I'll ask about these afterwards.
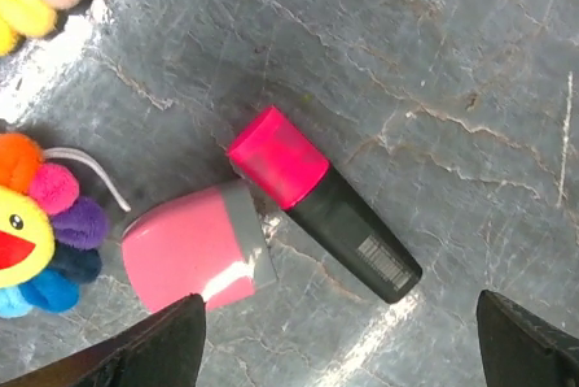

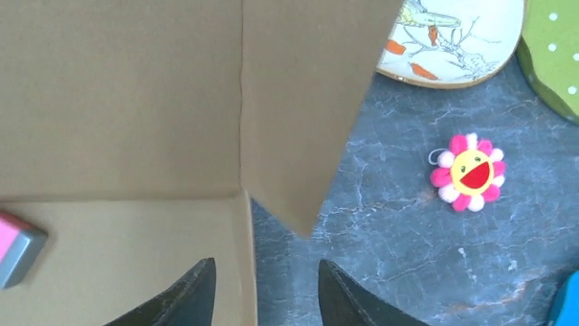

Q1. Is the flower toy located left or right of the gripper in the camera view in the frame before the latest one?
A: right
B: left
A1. B

